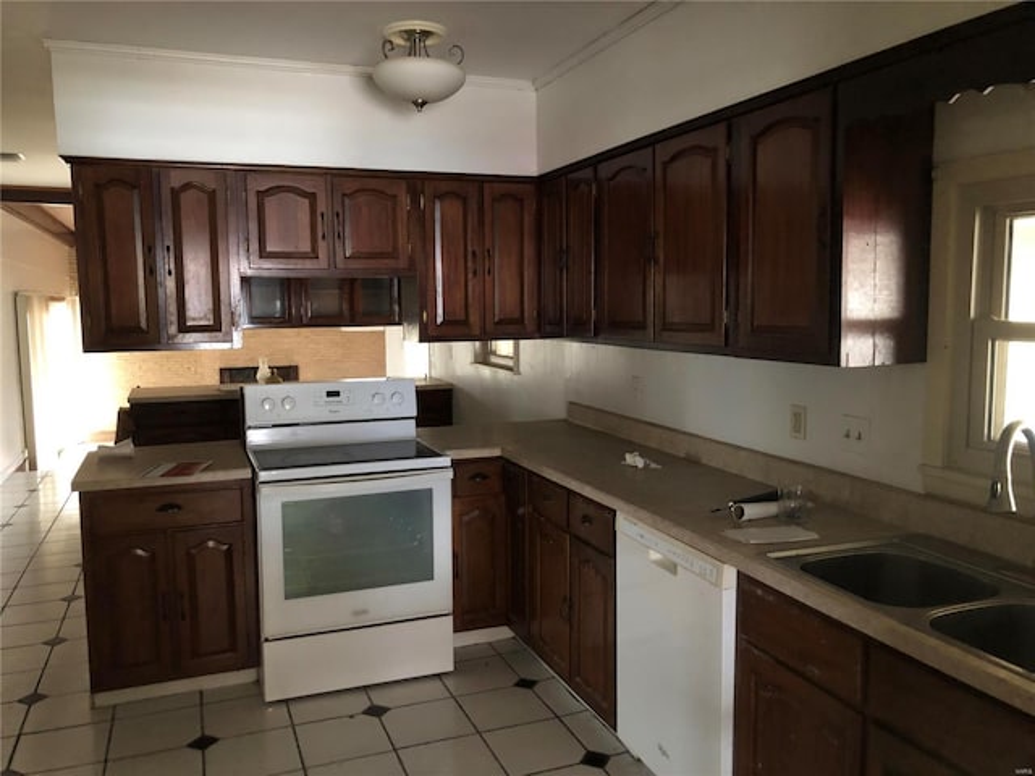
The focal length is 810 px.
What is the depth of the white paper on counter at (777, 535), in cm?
214.8
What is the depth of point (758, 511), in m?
2.293
